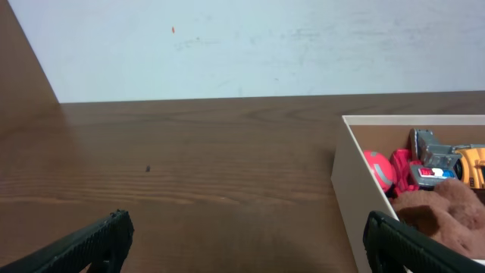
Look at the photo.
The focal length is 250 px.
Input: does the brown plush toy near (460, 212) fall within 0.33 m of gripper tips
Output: Yes.
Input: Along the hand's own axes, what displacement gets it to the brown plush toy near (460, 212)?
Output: 0.167 m right, 0.063 m down and 0.073 m forward.
